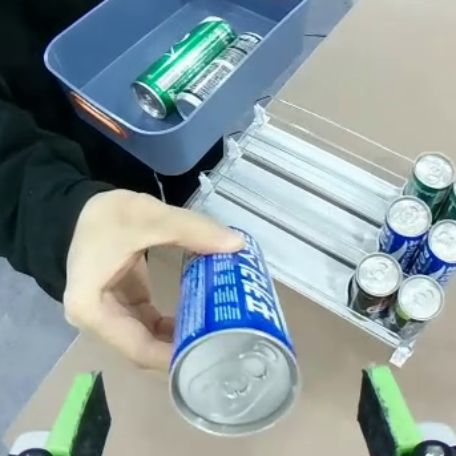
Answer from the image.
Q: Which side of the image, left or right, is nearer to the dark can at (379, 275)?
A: right
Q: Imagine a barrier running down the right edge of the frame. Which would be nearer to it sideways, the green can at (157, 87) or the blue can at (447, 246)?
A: the blue can
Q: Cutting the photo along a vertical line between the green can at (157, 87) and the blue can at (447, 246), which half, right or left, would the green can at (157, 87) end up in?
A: left
